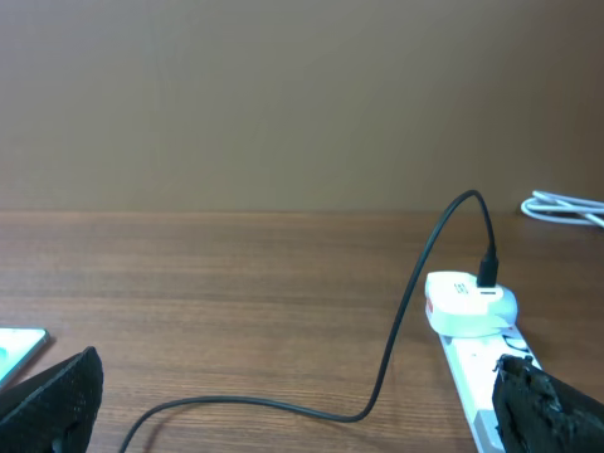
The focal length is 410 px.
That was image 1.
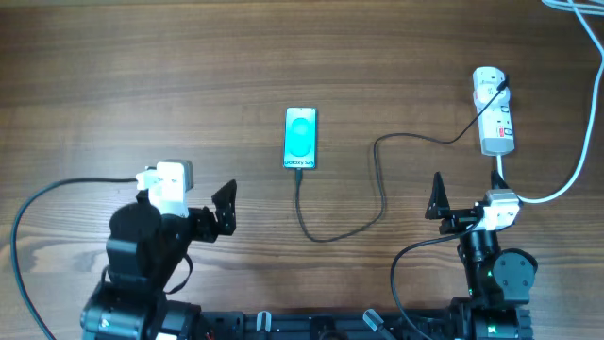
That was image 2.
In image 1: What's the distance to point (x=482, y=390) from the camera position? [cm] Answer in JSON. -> {"estimate_cm": 29.3}
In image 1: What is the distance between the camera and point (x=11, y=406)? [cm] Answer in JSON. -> {"estimate_cm": 6.6}
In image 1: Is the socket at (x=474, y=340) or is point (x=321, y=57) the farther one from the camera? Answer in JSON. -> {"estimate": "point (x=321, y=57)"}
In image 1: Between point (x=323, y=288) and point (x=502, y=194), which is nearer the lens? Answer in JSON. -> {"estimate": "point (x=323, y=288)"}
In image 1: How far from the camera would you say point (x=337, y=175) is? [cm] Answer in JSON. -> {"estimate_cm": 62.5}
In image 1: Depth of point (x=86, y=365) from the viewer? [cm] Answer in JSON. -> {"estimate_cm": 8.8}
